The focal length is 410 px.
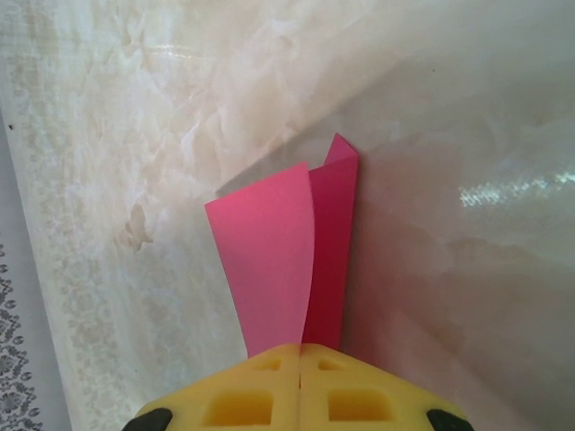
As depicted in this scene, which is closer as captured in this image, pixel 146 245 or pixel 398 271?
pixel 398 271

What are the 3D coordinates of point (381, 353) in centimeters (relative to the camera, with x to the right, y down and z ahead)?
(2.8, 4.0, 11.8)

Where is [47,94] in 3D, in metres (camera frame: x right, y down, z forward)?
(-0.231, -0.116, 0.395)

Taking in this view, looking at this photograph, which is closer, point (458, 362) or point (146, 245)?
point (458, 362)

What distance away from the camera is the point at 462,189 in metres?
0.09

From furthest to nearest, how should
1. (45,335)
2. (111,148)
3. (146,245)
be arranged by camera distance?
(45,335) → (111,148) → (146,245)

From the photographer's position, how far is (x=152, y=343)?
10.71 inches

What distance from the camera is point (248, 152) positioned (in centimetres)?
15.3

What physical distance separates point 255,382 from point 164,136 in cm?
16.0

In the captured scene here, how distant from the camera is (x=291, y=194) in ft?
0.40

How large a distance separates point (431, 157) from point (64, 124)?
0.35 meters

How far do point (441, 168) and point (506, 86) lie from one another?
2.2 centimetres

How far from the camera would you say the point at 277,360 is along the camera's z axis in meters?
0.08

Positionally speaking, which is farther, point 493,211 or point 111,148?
point 111,148

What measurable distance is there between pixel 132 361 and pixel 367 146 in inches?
11.12

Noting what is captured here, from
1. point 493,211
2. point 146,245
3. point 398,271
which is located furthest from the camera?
point 146,245

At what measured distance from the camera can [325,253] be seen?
0.388ft

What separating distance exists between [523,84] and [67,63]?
339 millimetres

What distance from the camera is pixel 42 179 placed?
1.568 ft

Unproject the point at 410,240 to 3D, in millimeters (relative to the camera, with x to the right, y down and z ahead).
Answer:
(32, 7, 105)

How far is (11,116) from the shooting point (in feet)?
1.92

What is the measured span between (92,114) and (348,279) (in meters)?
0.25

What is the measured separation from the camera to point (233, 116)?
0.513 feet
